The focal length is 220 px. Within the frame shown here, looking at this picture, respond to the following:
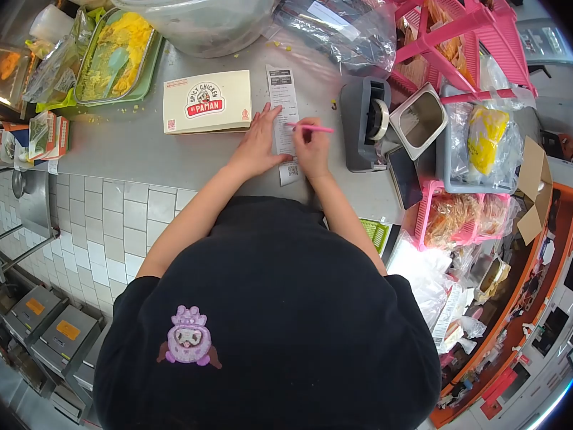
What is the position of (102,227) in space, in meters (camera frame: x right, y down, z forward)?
(-1.249, 0.088, 1.110)

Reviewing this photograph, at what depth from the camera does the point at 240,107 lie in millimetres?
356

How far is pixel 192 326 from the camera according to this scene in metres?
0.148

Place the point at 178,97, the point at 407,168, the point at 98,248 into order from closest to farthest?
the point at 178,97
the point at 407,168
the point at 98,248

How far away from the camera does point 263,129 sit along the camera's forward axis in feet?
1.296

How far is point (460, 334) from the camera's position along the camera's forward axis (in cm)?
53.2

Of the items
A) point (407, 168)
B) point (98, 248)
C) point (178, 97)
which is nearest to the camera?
point (178, 97)

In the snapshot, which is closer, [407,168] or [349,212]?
[349,212]

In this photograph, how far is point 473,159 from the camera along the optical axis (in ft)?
1.399

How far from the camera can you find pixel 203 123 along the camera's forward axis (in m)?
0.353

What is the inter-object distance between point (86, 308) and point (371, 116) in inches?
90.43

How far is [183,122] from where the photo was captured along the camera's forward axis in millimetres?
347

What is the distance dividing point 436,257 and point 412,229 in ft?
0.481

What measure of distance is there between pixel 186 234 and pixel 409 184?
0.545m

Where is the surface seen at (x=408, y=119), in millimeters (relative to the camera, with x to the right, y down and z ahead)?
(310, -239, 457)

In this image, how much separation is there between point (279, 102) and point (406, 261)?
0.520 meters

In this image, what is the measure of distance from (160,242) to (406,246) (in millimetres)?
577

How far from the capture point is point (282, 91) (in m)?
0.416

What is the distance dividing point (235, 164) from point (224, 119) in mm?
87

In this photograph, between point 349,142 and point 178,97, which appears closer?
point 178,97

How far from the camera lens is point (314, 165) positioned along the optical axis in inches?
16.15

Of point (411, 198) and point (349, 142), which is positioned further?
point (411, 198)

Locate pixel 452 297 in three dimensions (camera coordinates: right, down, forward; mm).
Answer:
(541, 263, 523)
